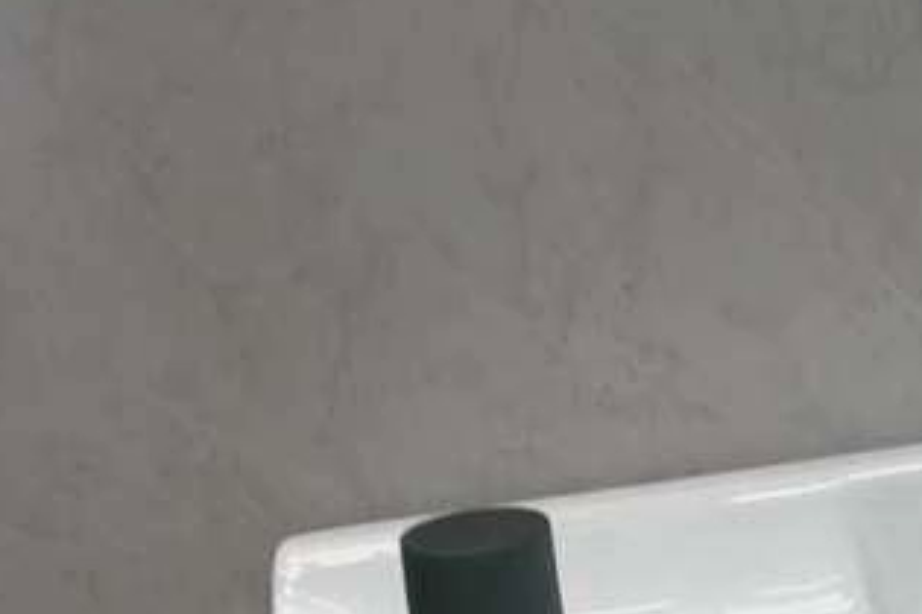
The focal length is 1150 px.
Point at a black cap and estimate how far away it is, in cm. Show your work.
Location: (475, 565)
Opposite edges: (407, 600), (557, 579)
Size in the image = √((557 − 407)² + (600 − 579)²) = 151 px
Real size ≈ 3.2 cm
Depth = focal length × real size / size in the image = 1150 × 3.2 / 151 = 24.4 cm
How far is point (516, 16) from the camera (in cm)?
40.1
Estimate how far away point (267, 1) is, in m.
0.395
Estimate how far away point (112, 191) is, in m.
0.406
